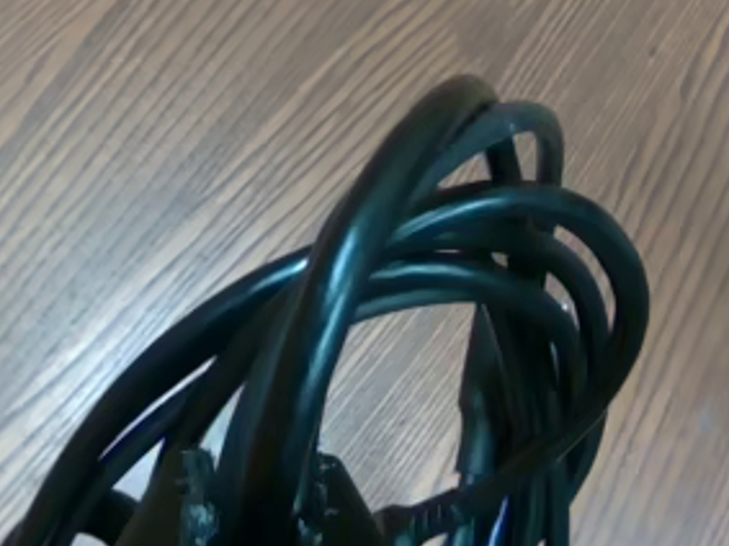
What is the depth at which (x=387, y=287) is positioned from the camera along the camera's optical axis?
124 mm

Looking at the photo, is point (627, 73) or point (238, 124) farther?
point (627, 73)

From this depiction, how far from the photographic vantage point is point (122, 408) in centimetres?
13.4

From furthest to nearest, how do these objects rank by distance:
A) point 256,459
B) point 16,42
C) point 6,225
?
point 16,42
point 6,225
point 256,459

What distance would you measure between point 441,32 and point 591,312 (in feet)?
1.149

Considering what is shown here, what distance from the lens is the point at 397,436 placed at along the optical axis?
0.395 metres

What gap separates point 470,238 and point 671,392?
0.332m

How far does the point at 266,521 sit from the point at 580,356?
8.9cm

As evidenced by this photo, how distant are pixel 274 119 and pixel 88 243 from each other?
0.382ft

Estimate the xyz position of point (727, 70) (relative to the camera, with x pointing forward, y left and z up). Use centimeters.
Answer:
(49.9, -20.8, 11.8)

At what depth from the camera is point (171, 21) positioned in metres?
0.445

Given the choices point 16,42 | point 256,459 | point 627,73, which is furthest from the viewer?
point 627,73

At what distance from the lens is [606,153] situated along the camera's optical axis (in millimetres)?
466

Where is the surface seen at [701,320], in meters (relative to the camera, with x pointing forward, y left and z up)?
(0.443, -0.167, -0.022)

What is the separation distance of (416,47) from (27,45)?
0.214 metres

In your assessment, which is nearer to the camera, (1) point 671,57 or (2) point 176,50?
(2) point 176,50

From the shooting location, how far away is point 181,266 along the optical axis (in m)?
0.402

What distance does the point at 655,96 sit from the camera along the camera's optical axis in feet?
1.588

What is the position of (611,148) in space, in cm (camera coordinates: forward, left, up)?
(46.8, -13.3, 6.9)

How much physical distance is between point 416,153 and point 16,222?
340 millimetres

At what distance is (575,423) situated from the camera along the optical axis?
6.22 inches

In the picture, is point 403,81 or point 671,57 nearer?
point 403,81

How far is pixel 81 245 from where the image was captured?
0.396 m
